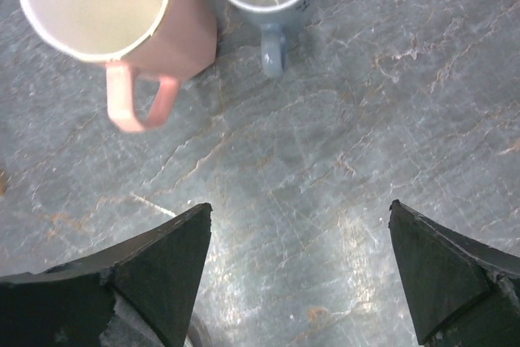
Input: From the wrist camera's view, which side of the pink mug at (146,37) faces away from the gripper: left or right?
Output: left
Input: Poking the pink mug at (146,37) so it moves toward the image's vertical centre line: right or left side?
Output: left
